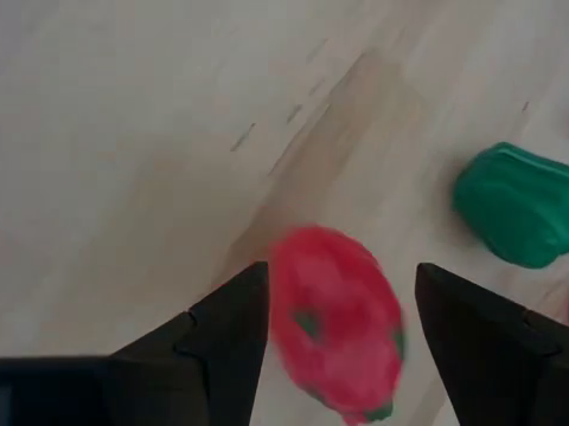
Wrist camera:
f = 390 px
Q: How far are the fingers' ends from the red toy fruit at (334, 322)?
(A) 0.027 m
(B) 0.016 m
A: (B)
